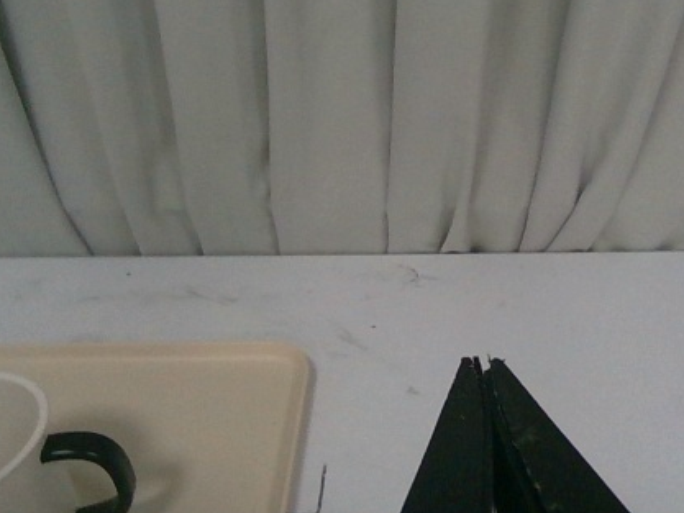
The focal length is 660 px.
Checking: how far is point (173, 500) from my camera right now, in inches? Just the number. 16.0
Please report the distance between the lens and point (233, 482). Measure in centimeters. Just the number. 41.6
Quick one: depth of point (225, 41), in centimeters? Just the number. 48.9
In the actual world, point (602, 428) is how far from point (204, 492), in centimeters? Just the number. 26.3
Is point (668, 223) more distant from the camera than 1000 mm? no
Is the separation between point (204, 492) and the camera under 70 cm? yes
